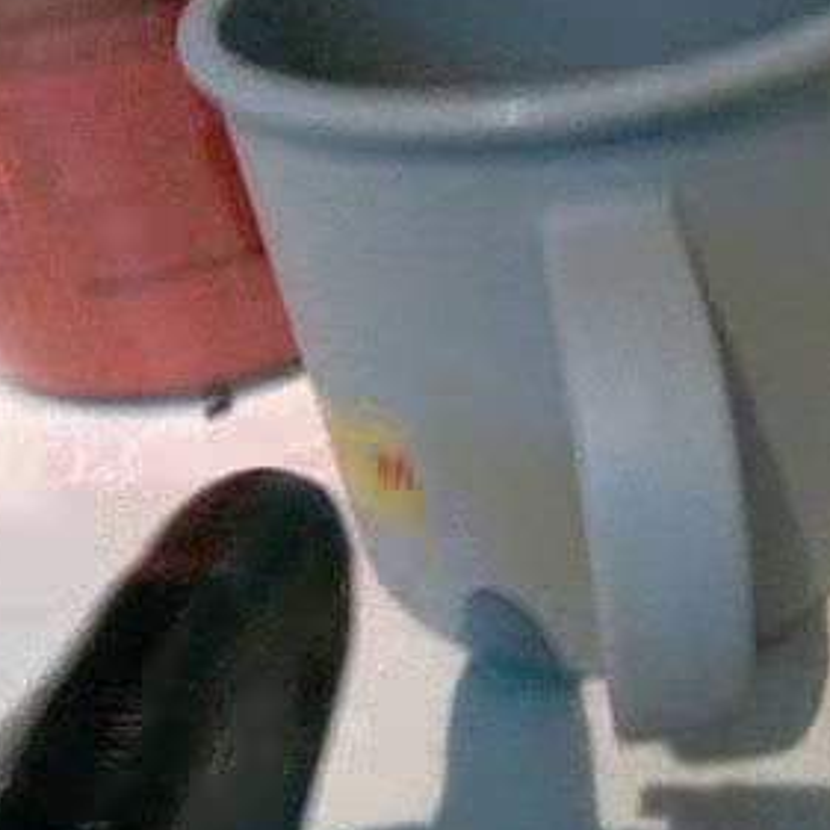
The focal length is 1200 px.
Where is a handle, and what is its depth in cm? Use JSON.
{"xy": [648, 412], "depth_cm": 9.5}
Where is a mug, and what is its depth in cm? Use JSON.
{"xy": [571, 131], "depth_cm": 10.1}
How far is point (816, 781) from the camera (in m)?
0.135
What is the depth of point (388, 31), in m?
0.162
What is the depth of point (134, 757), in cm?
6.6
